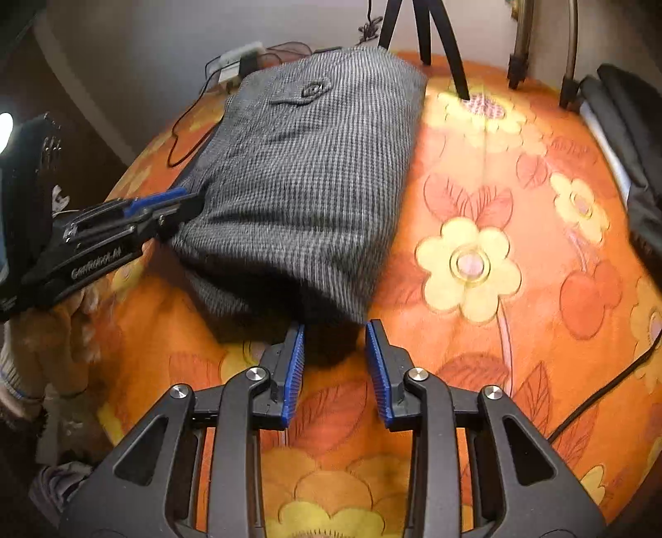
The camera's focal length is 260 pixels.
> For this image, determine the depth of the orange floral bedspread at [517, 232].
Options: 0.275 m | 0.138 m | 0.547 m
0.138 m
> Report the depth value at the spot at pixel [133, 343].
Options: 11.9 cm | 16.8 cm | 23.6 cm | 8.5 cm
16.8 cm
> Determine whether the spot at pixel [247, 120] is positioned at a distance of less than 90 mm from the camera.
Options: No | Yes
No
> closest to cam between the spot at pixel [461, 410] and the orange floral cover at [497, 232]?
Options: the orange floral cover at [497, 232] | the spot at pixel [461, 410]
the spot at pixel [461, 410]
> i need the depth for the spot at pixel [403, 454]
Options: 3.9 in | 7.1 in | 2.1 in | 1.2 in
3.9 in
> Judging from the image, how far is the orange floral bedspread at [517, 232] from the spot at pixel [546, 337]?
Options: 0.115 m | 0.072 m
0.072 m
